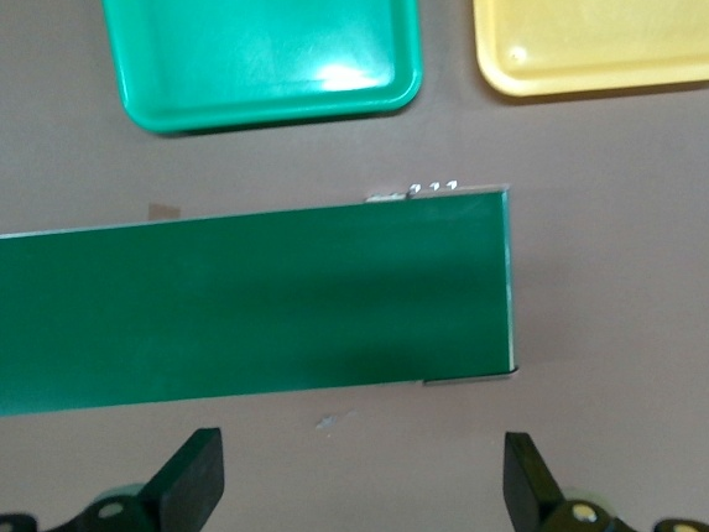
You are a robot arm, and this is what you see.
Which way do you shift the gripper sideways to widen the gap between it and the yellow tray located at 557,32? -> left
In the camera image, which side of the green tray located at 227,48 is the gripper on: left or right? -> right
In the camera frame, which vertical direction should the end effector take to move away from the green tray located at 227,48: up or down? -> down
